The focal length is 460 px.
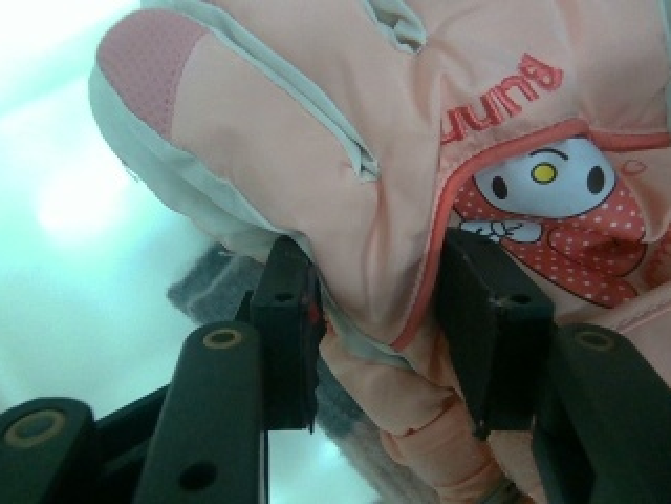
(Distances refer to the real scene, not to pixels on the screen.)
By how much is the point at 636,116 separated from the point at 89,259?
16.7 cm

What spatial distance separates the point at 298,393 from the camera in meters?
0.072

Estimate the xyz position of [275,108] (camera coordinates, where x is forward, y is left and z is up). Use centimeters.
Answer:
(7.6, 1.0, 2.4)

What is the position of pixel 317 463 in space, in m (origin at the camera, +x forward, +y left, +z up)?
(0.172, 0.007, -0.080)

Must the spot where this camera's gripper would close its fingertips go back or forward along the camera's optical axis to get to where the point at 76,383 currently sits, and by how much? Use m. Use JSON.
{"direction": "forward", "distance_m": 0.044}

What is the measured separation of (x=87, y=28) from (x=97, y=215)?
2.73 inches

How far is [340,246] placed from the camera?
8.2cm

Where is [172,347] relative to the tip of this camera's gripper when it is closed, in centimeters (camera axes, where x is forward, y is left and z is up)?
(5.1, 6.9, -2.7)

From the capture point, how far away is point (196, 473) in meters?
0.046

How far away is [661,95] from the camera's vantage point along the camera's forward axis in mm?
93

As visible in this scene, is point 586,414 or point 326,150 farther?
point 326,150

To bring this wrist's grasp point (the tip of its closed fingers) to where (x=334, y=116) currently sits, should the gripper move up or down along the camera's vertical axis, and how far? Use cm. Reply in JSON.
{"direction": "up", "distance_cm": 3.1}

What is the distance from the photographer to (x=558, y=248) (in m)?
0.091

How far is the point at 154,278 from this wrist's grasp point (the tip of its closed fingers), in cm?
9.2

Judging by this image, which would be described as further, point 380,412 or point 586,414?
point 380,412

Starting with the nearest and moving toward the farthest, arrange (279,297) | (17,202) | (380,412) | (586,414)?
(586,414)
(279,297)
(380,412)
(17,202)

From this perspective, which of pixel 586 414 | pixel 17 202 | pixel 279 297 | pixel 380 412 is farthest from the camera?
pixel 17 202

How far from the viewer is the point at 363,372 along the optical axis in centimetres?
10.5

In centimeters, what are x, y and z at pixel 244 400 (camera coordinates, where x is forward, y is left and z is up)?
(5.5, 1.1, -1.8)

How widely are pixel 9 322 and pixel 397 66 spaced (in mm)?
154

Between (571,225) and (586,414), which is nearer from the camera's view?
(586,414)

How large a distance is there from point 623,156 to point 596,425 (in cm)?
6.3

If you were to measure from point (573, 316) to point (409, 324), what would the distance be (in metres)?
0.033

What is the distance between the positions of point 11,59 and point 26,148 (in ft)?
0.105

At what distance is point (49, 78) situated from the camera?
163mm

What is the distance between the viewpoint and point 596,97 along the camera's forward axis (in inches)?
3.43

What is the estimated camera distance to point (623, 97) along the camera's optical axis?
0.293 feet
